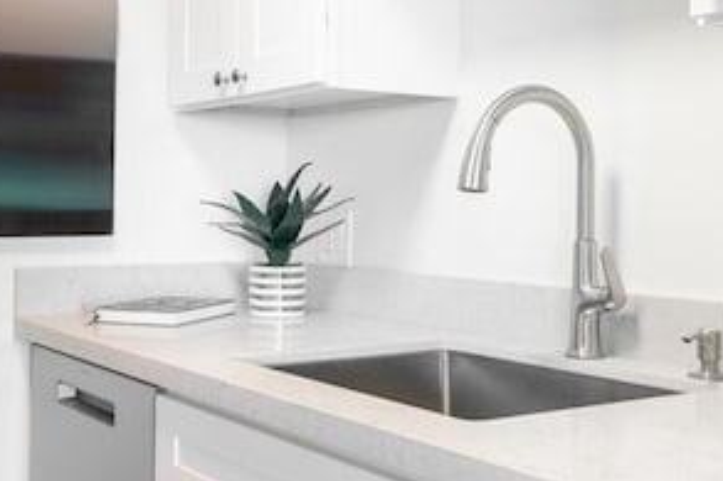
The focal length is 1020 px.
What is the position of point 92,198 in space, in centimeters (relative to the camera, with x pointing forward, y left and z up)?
(224, 60, 9)

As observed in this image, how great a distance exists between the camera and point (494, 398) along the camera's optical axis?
6.00 feet

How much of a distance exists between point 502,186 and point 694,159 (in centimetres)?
43

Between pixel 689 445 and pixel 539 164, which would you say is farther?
pixel 539 164

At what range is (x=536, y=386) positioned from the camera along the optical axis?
5.69ft

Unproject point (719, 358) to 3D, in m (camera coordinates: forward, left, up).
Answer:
(1.52, -0.52, -0.17)

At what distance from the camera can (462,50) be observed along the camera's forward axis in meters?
2.09

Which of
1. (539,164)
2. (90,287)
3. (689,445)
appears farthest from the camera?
(90,287)

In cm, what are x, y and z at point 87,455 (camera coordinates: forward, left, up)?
(190, 52, -41)

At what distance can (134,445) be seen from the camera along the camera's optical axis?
171cm

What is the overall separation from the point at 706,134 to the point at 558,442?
0.73 m

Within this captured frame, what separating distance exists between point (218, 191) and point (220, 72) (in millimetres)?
385

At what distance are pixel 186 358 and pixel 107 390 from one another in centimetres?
26

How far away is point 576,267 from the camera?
1.70 meters

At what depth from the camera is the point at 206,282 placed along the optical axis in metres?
2.43

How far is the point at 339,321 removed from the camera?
224cm

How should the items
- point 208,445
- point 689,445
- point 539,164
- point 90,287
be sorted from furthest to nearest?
point 90,287 → point 539,164 → point 208,445 → point 689,445

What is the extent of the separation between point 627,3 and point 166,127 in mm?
1125

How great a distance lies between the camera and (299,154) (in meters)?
2.55

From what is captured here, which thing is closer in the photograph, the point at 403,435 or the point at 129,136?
the point at 403,435

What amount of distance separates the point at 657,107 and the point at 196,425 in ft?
2.96

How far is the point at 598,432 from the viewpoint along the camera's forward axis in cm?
114
